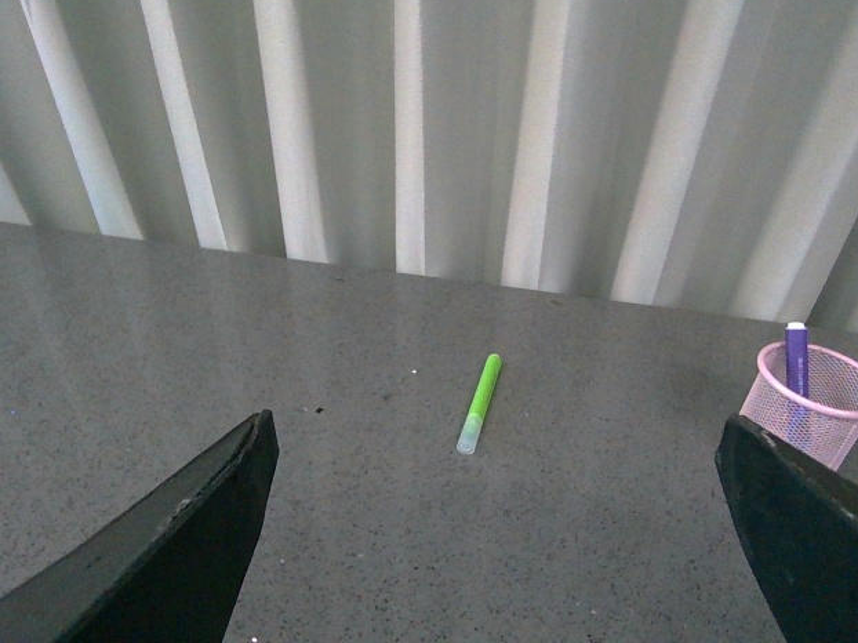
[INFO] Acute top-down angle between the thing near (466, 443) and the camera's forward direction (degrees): 16
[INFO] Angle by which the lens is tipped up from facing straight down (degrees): 58
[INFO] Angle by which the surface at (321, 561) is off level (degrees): 0
